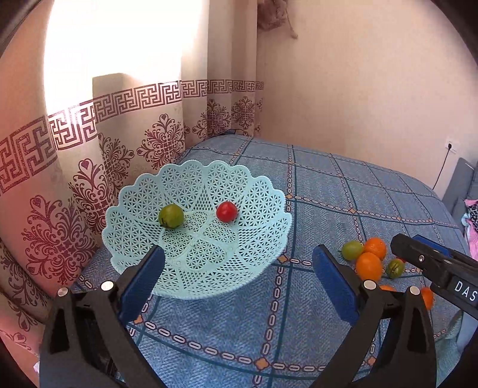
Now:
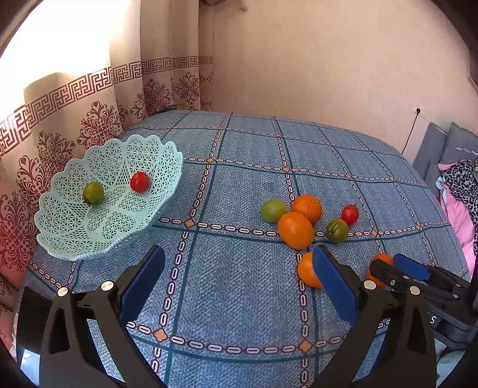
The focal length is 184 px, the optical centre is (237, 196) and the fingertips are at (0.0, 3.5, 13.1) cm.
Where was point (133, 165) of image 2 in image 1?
[214, 192]
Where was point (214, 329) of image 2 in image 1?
[309, 352]
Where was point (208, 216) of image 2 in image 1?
[299, 253]
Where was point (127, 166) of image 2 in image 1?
[207, 192]
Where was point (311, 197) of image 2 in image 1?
[379, 239]
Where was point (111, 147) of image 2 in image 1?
[190, 168]
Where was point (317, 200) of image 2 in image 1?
[383, 242]
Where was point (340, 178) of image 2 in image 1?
[392, 220]
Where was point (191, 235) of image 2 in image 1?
[286, 270]
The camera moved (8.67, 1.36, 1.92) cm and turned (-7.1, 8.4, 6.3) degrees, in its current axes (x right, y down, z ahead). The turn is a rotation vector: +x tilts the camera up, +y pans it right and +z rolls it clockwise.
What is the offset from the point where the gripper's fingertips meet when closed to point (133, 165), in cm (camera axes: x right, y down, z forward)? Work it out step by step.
Same point in image 1: (214, 192)
Lens distortion: too large to triangulate
Estimated depth ≈ 25.6 cm
Right of the camera ≈ -16.4 cm
Down from the camera ≈ -4.8 cm
Offset = (right, down, depth) - fingertips = (-16.4, -4.8, 25.6) - (0.0, 3.5, 13.1) = (-16.4, -8.3, 12.5) cm
Between the fingers? no
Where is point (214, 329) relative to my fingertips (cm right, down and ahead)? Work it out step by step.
Same point in image 1: (309, 352)
Lens distortion: too large to triangulate
Estimated depth ≈ 12.8 cm
Right of the camera ≈ -1.9 cm
Down from the camera ≈ 11.5 cm
Offset = (right, down, depth) - fingertips = (-1.9, 11.5, 12.8) - (0.0, 3.5, 13.1) = (-1.9, 8.0, -0.3) cm
Between the fingers? no
